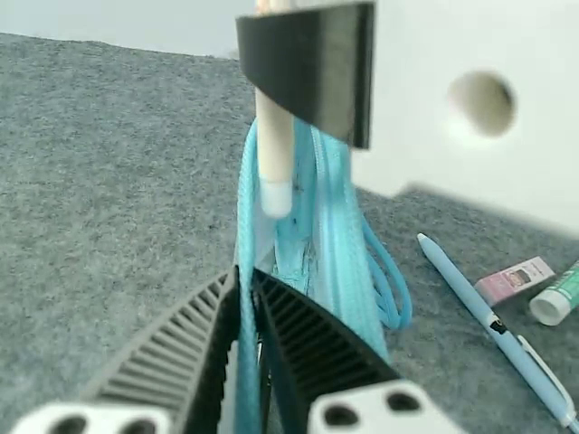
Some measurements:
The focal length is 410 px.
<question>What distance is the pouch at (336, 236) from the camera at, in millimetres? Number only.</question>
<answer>138</answer>
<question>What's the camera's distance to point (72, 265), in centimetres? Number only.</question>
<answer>33.0</answer>
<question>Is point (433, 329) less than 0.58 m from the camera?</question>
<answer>yes</answer>
